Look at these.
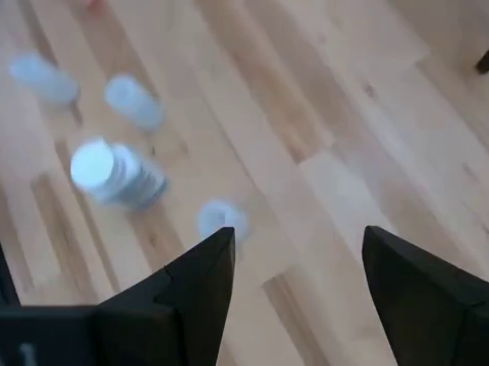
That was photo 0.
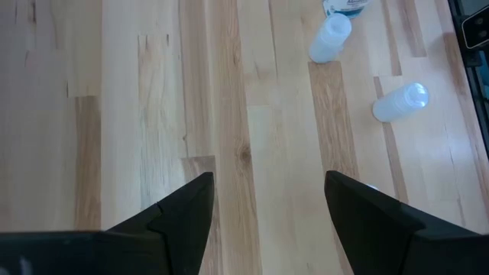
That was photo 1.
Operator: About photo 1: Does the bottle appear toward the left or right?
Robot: right
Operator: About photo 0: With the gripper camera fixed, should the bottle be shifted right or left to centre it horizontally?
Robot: right
